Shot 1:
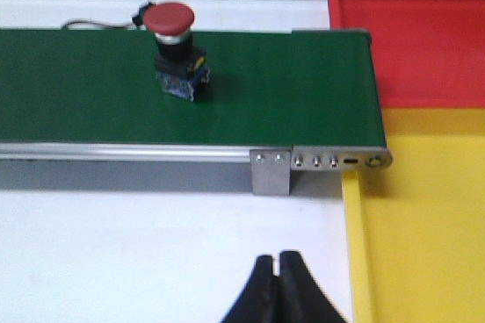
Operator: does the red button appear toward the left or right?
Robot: left
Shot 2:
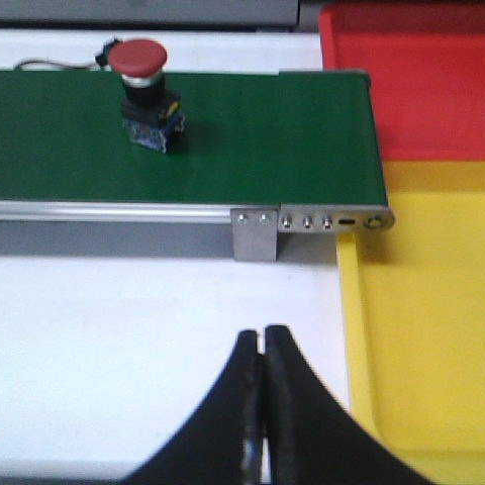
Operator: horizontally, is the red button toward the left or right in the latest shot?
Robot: left
